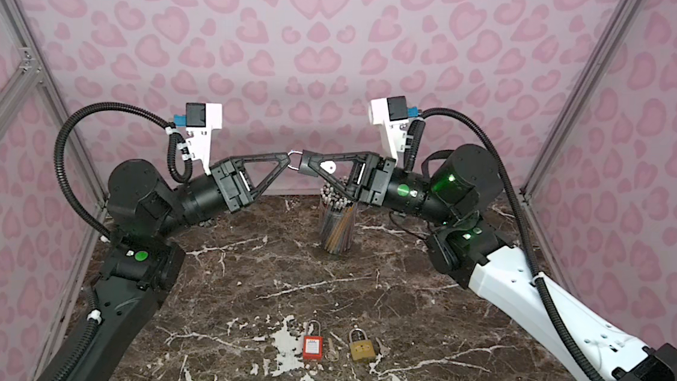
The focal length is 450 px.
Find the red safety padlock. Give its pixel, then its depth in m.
(314, 347), 0.925 m
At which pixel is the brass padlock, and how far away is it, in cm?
(362, 348), 92.9 cm
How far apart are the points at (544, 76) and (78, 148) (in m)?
1.113
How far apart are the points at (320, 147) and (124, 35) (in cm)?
51.4
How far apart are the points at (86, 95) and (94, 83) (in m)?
0.039
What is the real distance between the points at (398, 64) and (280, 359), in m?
0.687
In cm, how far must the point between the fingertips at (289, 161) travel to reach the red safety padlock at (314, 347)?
46.6
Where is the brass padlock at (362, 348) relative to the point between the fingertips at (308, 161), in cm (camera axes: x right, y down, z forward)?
12.3, 33.5, 33.0
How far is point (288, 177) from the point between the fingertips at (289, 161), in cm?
2.2
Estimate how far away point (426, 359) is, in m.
0.929
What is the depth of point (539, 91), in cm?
104.0
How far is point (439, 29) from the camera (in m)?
0.932
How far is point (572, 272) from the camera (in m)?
1.109
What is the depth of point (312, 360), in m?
0.928
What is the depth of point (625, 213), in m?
0.932
